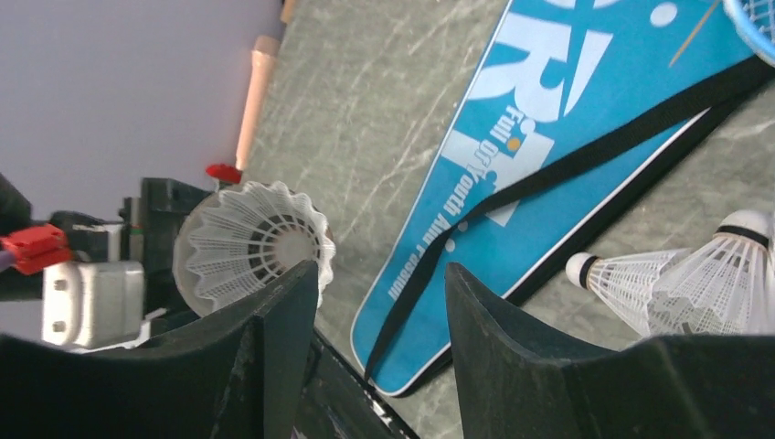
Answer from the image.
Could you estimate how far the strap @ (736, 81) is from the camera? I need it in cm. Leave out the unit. 25.0
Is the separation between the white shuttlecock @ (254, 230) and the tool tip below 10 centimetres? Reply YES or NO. YES
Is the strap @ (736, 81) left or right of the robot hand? right
